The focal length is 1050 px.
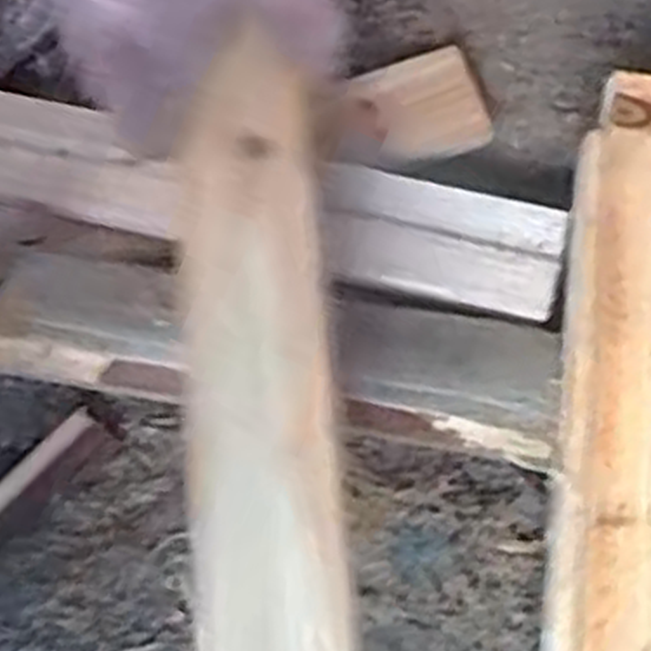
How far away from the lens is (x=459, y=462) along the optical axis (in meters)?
0.475

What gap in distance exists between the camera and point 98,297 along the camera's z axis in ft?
1.458

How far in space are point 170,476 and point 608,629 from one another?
7.77 inches

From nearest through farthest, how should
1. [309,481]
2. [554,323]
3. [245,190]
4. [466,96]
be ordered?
[309,481] → [245,190] → [554,323] → [466,96]

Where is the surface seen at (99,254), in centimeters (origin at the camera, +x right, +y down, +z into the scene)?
(-10.8, -3.4, 50.0)

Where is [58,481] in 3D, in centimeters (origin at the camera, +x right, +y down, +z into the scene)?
(-11.9, 6.9, 46.2)

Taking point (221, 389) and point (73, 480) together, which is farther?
point (73, 480)

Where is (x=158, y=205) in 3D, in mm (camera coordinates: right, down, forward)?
(-80, -57, 502)

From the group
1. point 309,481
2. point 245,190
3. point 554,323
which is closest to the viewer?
point 309,481

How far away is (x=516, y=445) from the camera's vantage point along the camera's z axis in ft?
1.443

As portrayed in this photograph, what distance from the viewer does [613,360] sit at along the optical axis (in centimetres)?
42.0

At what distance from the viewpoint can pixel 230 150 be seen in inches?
16.02

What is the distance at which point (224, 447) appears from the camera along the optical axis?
362 millimetres

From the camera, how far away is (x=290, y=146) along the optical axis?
0.400m

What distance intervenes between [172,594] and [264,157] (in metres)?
0.196

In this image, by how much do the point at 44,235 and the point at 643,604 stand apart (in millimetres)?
307

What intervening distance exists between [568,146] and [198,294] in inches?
9.50

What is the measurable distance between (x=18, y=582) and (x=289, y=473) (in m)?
0.172

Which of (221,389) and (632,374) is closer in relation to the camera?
(221,389)

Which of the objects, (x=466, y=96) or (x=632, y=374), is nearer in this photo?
(x=632, y=374)

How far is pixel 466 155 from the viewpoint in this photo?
524mm

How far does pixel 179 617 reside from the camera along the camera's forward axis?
0.454 meters

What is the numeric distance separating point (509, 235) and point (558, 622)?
0.169 m
